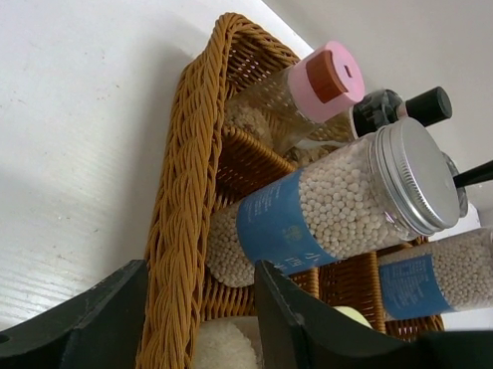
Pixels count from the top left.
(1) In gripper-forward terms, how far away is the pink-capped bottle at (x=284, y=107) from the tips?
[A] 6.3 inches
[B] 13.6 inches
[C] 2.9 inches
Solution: [A] 6.3 inches
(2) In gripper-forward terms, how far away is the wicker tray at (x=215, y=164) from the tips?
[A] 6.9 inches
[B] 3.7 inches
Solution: [B] 3.7 inches
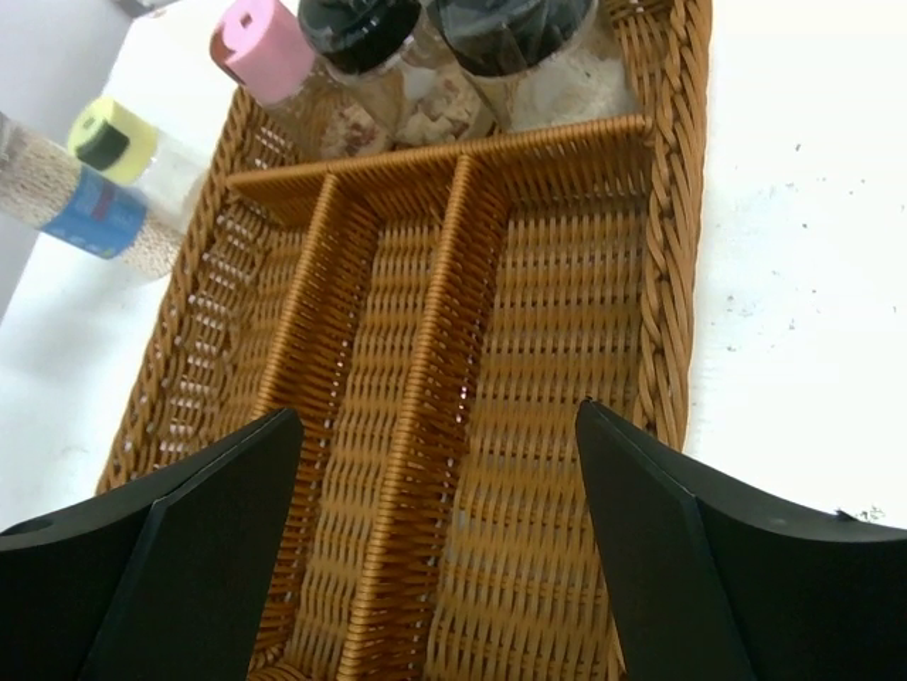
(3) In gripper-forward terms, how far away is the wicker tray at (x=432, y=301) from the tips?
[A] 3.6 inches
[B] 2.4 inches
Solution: [A] 3.6 inches
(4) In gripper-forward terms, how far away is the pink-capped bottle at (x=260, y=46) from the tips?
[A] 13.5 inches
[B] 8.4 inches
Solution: [B] 8.4 inches
